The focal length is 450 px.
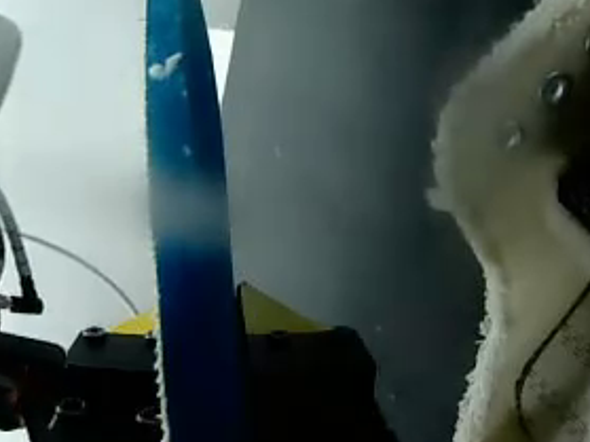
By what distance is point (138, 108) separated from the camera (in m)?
1.343

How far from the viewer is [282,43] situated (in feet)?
1.483

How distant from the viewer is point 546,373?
0.514 feet

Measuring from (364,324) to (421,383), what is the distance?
2.67 inches

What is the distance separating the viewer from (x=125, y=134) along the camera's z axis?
4.446ft

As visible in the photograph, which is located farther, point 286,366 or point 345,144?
point 345,144

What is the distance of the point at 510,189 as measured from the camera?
0.109m

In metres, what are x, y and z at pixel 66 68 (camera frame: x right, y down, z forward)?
(-0.696, -0.451, 1.180)

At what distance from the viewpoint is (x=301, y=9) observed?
41.0 centimetres

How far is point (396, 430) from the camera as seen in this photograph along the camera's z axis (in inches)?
10.02

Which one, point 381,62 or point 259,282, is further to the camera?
point 259,282

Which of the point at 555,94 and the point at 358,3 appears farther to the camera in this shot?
the point at 358,3

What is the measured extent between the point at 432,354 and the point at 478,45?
0.168 metres

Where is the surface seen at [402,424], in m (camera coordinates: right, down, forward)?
(0.069, 0.126, 0.250)

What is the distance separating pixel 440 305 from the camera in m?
0.236

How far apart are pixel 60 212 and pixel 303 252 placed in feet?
4.067

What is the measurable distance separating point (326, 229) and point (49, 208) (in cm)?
127.6
